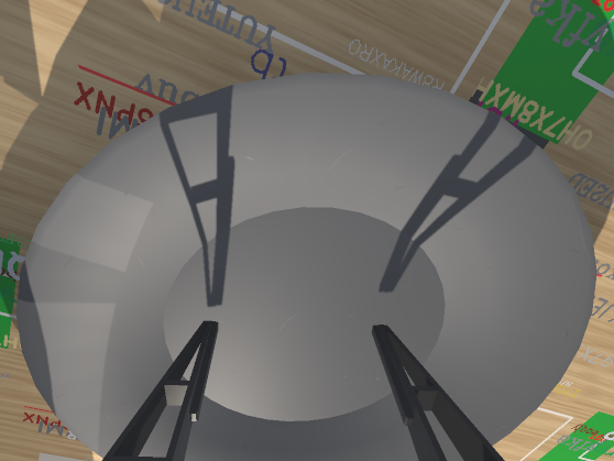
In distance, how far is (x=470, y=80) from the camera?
10.8cm

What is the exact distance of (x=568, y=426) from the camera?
210 millimetres

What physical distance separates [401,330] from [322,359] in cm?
3.7

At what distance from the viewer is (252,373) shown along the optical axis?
0.508ft

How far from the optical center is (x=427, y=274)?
0.455ft

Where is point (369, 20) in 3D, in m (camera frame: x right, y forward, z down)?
(0.018, 0.095, -0.062)

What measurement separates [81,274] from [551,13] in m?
0.168

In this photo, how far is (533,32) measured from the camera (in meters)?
0.103

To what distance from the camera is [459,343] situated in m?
0.156

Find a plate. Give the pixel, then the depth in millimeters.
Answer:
(306, 281), 133 millimeters

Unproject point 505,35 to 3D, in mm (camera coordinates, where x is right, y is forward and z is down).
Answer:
(59, 103, -59)

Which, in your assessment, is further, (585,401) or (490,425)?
(585,401)

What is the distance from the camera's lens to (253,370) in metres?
0.154

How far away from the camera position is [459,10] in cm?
9.7

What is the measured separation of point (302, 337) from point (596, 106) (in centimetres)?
13.5

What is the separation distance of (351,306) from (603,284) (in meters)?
0.111
